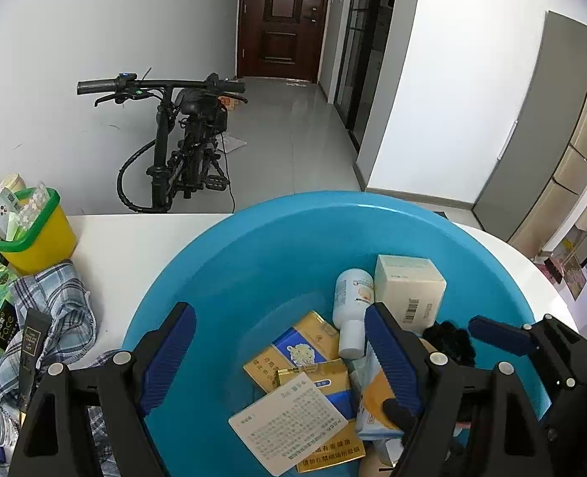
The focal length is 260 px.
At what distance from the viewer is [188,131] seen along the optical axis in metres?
1.030

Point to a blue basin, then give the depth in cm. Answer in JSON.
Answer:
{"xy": [264, 246], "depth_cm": 21.4}

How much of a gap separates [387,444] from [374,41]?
90.86 inches

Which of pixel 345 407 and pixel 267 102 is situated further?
pixel 267 102

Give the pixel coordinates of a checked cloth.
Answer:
(57, 323)

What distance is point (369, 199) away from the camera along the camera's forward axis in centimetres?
24.2

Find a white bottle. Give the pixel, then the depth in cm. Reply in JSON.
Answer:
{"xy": [350, 309], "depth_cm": 22.2}

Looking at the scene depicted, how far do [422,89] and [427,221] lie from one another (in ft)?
4.179

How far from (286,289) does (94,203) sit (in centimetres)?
88.8

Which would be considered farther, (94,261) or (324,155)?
(324,155)

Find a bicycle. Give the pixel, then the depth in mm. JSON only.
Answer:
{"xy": [180, 153], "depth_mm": 896}

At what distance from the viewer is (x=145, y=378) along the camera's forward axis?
6.3 cm

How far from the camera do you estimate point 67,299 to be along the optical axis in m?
0.181

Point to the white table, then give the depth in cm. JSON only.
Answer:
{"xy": [134, 246], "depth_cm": 29.0}

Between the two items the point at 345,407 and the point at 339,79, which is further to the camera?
the point at 339,79

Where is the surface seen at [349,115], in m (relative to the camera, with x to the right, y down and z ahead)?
(0.542, -1.155, 2.212)

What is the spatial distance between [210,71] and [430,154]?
6.727ft

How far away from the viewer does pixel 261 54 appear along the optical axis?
3.043 metres

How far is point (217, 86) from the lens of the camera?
0.614 meters

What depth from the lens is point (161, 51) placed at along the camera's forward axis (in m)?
0.999

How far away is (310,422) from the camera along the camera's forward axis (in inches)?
4.44

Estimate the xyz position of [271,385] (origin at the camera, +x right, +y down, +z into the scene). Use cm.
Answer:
(-1.6, 11.9, 18.6)
